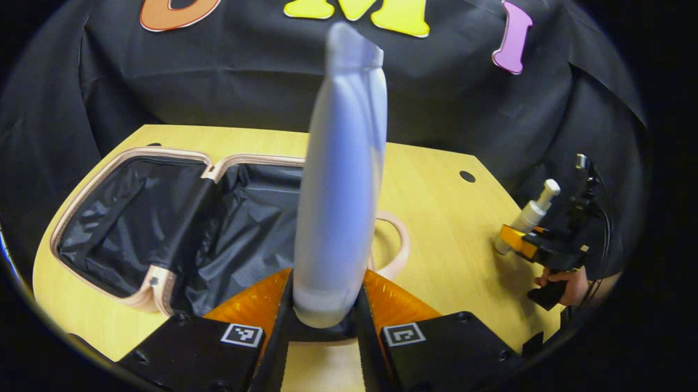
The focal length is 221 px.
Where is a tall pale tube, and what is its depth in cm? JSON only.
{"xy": [340, 179], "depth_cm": 8.0}
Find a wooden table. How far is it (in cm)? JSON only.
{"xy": [442, 228], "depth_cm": 35.9}
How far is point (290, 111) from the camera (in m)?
0.527
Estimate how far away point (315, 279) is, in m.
0.091
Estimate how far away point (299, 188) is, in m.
0.366
